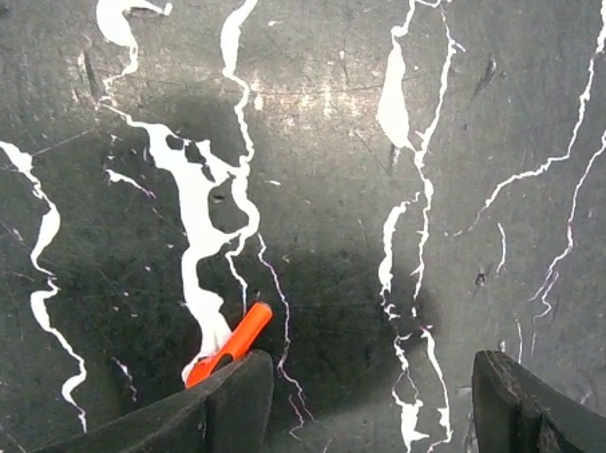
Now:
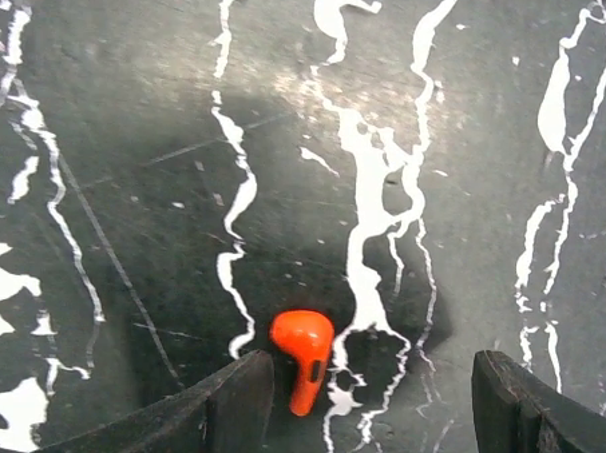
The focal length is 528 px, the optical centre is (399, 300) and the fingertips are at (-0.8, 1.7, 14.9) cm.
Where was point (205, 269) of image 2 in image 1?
[15, 311]
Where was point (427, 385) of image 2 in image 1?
[296, 406]
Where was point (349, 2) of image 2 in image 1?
[134, 4]
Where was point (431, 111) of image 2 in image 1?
[251, 117]
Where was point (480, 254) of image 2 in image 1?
[334, 264]
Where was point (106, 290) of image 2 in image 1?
out of view
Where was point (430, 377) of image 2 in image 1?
[298, 397]
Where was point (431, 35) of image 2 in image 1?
[237, 34]
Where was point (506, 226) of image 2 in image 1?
[358, 232]
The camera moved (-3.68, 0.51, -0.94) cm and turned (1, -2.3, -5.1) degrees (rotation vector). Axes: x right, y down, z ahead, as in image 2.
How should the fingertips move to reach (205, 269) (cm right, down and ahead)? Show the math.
Match in image 1: (15, 311)
Lens distortion: small
With the camera's turn undone = (15, 311) rotated by (-1, 2.3, 5.1) degrees = (47, 287)
Shift in x = 47 - 205 = -158 px
Pixels from centre = 47 - 399 = -352 px
Depth = (focal length × move right - pixels from centre × move ahead) / shift = (528 × (-3.68) - (-352) × (-0.94)) / (-158) = (-1943.04 - 330.88) / (-158) = -2273.92 / (-158) = 14.4 cm
Right of the camera = (x - centre x) × depth / focal length = (205 - 399) × 14.4 / 528 = -5.3 cm
Down from the camera = (y - centre y) × depth / focal length = (269 - 300) × 14.4 / 528 = -0.8 cm
From the fingertips = (right, down, depth) - fingertips = (-5.3, -0.8, 14.4) - (-0.8, 1.7, 14.9) = (-4.5, -2.5, -0.5) cm
If I closed now, would that point be between the fingertips? no
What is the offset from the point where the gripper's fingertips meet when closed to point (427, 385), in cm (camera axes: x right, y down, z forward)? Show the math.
Match in image 1: (296, 406)
Lens distortion: small
With the camera's turn undone = (296, 406) rotated by (-1, 2.3, 5.1) degrees = (308, 406)
Shift in x = 308 - 427 = -119 px
Pixels from centre = 308 - 399 = -91 px
Depth = (focal length × move right - pixels from centre × move ahead) / shift = (528 × (-3.68) - (-91) × (-0.94)) / (-119) = (-1943.04 - 85.54) / (-119) = -2028.58 / (-119) = 17.0 cm
Right of the camera = (x - centre x) × depth / focal length = (427 - 399) × 17.0 / 528 = 0.9 cm
Down from the camera = (y - centre y) × depth / focal length = (385 - 300) × 17.0 / 528 = 2.7 cm
From the fingertips = (right, down, depth) - fingertips = (0.9, 2.7, 17.0) - (-0.8, 1.7, 14.9) = (1.7, 1.0, 2.1) cm
If I closed now, would that point be between the fingertips? no
